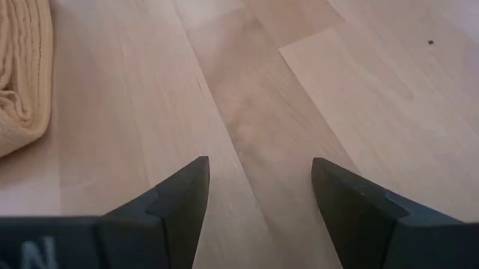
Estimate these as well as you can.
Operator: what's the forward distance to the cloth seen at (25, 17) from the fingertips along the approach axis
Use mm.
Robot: 93 millimetres
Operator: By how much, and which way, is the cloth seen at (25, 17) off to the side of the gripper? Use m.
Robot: 0.17 metres to the left
